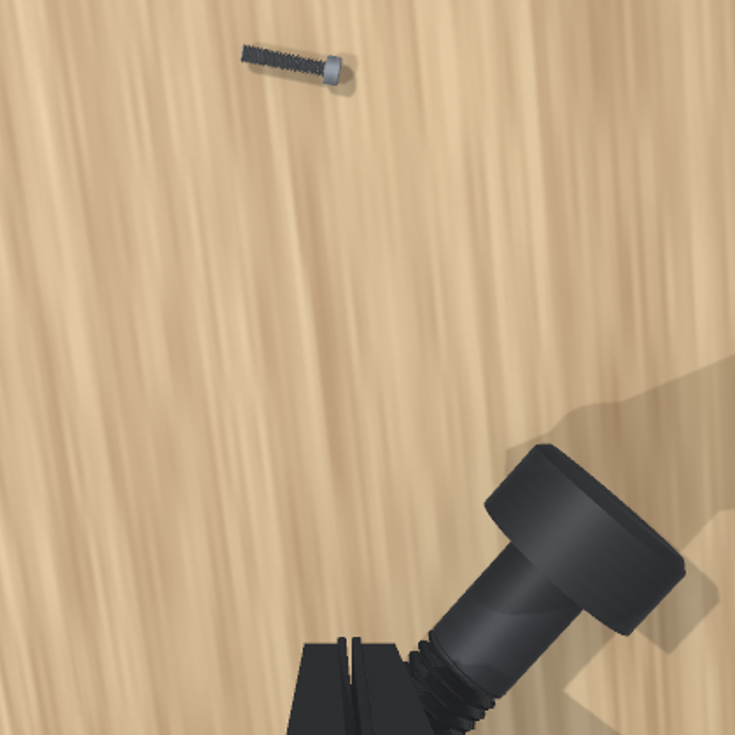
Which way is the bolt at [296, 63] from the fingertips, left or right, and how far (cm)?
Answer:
0.7 cm left
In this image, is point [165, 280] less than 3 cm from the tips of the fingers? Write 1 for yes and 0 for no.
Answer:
0
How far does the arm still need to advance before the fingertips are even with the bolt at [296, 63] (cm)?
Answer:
around 4.4 cm
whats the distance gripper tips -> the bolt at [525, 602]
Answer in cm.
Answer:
around 3.8 cm
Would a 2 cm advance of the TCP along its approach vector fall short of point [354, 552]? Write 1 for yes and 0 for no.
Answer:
1
